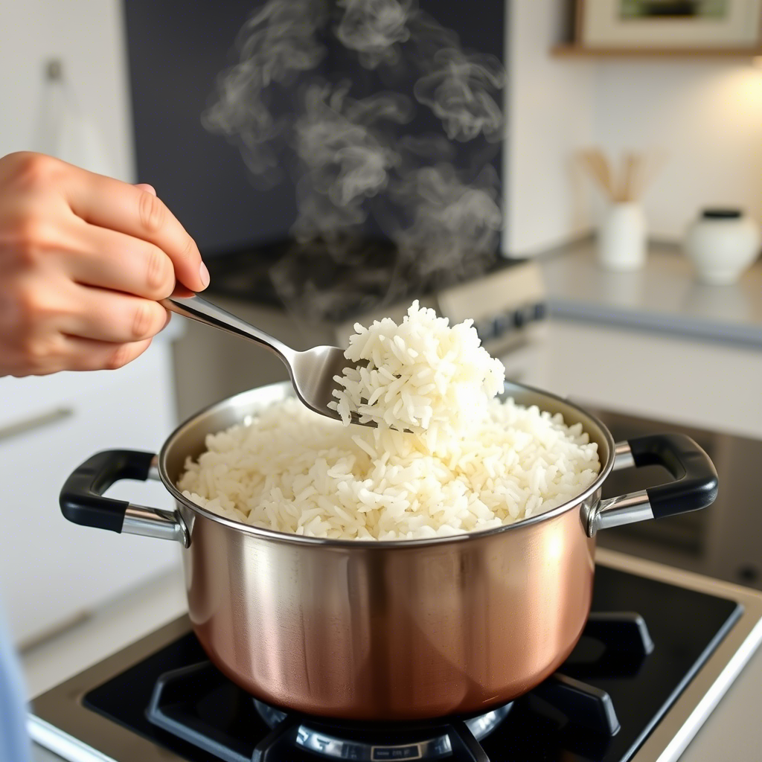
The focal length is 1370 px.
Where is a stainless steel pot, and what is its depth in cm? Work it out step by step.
Location: (385, 589)
Edge pixels: (65, 516), (710, 502)
Size in the image = √((710 − 65)² + (516 − 502)²) = 645 px
Actual size ≈ 31.0 cm
Depth = focal length × actual size ÷ size in the image = 1370 × 31.0 ÷ 645 = 65.8 cm
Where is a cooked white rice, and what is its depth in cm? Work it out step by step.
Location: (388, 472)
Edge pixels: (181, 478), (599, 469)
Size in the image = √((599 − 181)² + (478 − 469)²) = 418 px
Actual size ≈ 21.9 cm
Depth = focal length × actual size ÷ size in the image = 1370 × 21.9 ÷ 418 = 71.8 cm
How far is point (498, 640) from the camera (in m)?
0.658
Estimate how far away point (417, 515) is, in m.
0.681
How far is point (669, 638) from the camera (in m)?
0.765
